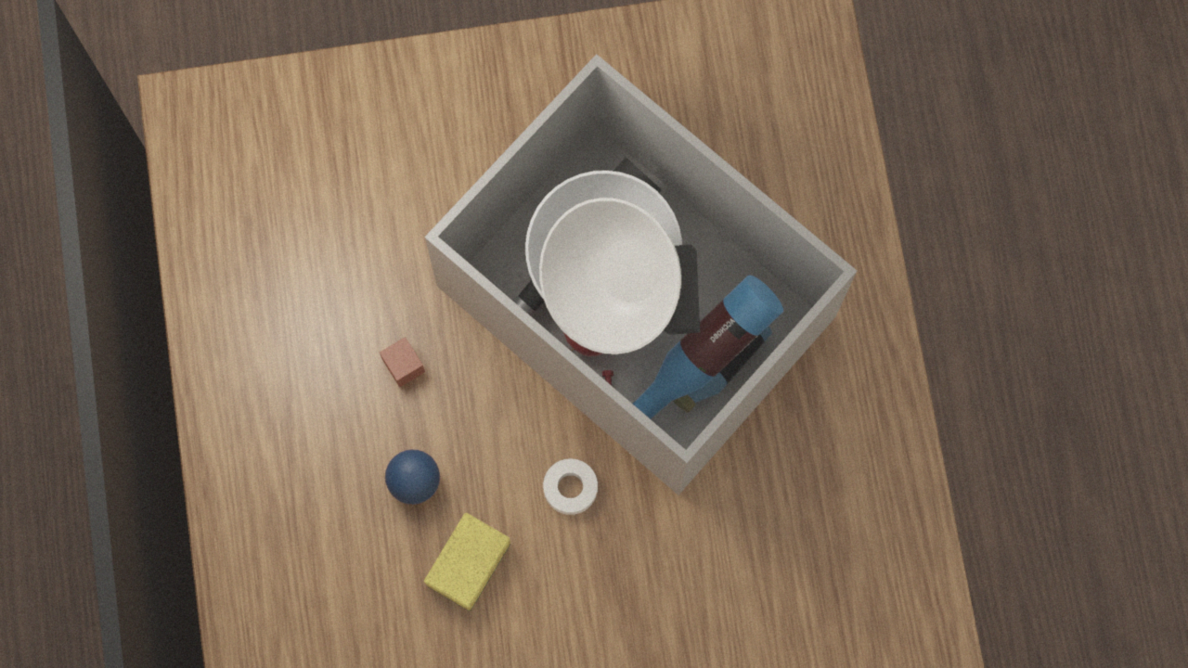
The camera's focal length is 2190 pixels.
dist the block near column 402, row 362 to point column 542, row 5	3.8 feet
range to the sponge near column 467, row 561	8.6 feet
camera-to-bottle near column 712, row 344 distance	8.5 feet
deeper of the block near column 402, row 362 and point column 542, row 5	Point column 542, row 5
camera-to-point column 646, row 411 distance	8.7 feet
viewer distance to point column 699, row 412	8.9 feet
